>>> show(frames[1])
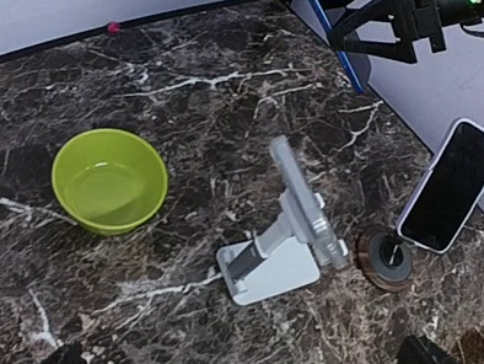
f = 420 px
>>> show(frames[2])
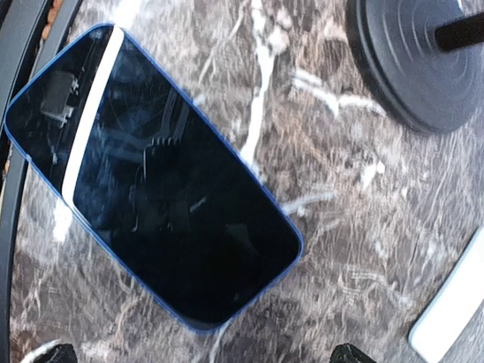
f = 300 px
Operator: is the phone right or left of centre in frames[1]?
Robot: Right
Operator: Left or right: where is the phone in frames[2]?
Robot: Left
